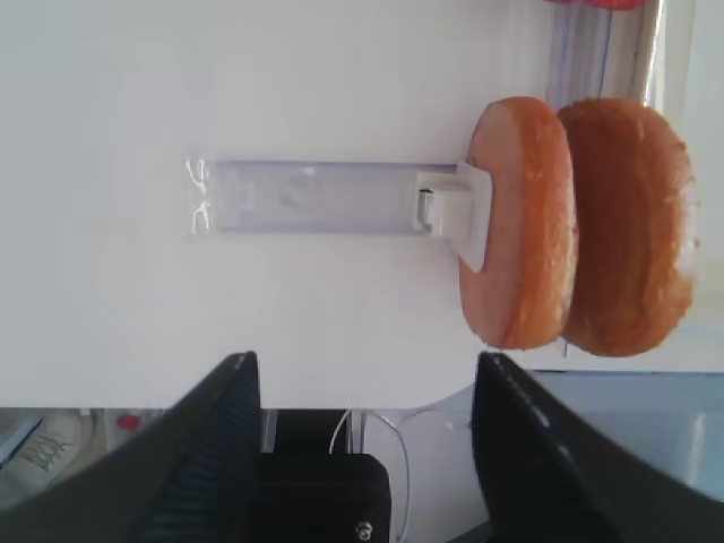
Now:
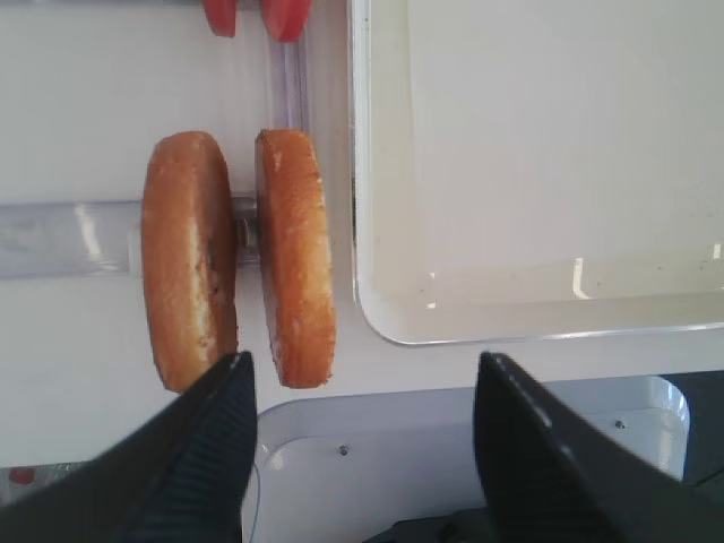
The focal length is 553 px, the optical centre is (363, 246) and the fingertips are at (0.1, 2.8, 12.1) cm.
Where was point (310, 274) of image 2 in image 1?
[682, 244]
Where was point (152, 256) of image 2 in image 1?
[536, 216]
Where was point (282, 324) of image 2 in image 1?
[644, 291]
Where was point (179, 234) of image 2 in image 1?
[562, 197]
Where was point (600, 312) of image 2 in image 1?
out of view
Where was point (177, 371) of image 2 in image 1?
[529, 328]
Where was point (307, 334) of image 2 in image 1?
[667, 303]
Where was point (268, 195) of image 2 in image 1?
[626, 163]
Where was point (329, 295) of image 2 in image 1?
[693, 267]
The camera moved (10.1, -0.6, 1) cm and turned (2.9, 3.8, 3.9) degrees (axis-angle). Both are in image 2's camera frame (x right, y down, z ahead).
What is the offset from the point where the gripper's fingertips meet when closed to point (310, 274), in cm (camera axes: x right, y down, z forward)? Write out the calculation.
In image 1: (682, 244)
Lens distortion: small
With the camera's turn undone = (682, 244) rotated by (-2.9, -3.8, -3.9) degrees = (635, 252)
Parallax in x = 635 - 310 = 325 px
Pixels from centre = 635 - 363 = 272 px
Depth = (focal length · move right - pixels from centre · move ahead) / parallax = (553 · 10.1 - 272 · 1) / 325 = (5585.3 - 272) / 325 = 5313.3 / 325 = 16.3 cm
Right of the camera = (x - centre x) · depth / focal length = (310 - 363) · 16.3 / 553 = -1.6 cm
Down from the camera = (y - centre y) · depth / focal length = (274 - 246) · 16.3 / 553 = 0.8 cm
Offset = (right, down, depth) - fingertips = (-1.6, 0.8, 16.3) - (0.1, 2.8, 12.1) = (-1.7, -2.0, 4.2) cm
If I closed now, would that point be between the fingertips? no
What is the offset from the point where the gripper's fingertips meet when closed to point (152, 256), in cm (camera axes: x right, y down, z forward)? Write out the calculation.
In image 1: (536, 216)
Lens distortion: small
With the camera's turn undone = (536, 216) rotated by (-2.9, -3.8, -3.9) degrees = (495, 234)
Parallax in x = 495 - 152 = 343 px
Pixels from centre = 495 - 363 = 132 px
Depth = (focal length · move right - pixels from centre · move ahead) / parallax = (553 · 10.1 - 132 · 1) / 343 = (5585.3 - 132) / 343 = 5453.3 / 343 = 15.9 cm
Right of the camera = (x - centre x) · depth / focal length = (152 - 363) · 15.9 / 553 = -6.1 cm
Down from the camera = (y - centre y) · depth / focal length = (256 - 246) · 15.9 / 553 = 0.3 cm
Offset = (right, down, depth) - fingertips = (-6.1, 0.3, 15.9) - (0.1, 2.8, 12.1) = (-6.2, -2.5, 3.8) cm
If I closed now, would that point be between the fingertips? no
